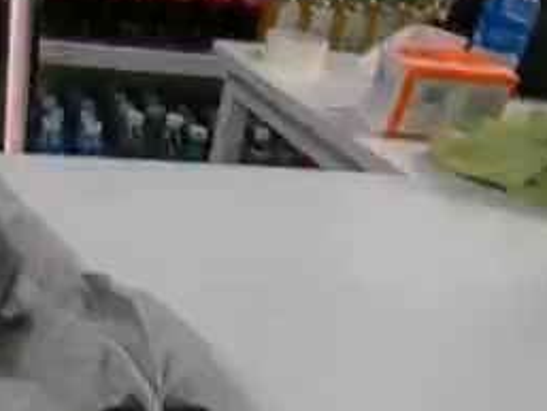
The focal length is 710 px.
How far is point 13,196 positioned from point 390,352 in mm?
254

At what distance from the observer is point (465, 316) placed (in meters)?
0.480

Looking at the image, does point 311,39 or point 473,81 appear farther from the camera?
point 311,39

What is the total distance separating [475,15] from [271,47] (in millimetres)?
372

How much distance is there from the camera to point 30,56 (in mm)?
1132

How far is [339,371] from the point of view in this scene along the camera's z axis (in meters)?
0.383

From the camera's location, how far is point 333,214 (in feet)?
1.939

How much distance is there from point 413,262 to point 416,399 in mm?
176

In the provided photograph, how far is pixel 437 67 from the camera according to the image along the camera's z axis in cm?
84.3

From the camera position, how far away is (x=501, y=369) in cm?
42.9

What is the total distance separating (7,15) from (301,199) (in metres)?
0.724

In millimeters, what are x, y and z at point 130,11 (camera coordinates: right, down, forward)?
(-267, -357, 1314)

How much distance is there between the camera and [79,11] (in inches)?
50.27

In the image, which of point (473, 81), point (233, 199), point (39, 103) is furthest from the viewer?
point (39, 103)

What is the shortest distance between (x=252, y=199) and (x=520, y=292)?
0.207 m

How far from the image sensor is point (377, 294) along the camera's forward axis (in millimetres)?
479

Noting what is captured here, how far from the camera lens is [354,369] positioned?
1.276 feet

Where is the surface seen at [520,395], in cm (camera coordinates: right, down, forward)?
(13.2, 10.4, 40.7)

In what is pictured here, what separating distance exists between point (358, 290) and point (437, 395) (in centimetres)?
10.5

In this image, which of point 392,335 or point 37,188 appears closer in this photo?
point 392,335

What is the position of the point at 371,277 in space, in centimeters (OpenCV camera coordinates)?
(6.5, 5.0, 50.1)

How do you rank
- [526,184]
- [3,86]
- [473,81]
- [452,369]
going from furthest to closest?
[3,86] > [473,81] > [526,184] > [452,369]
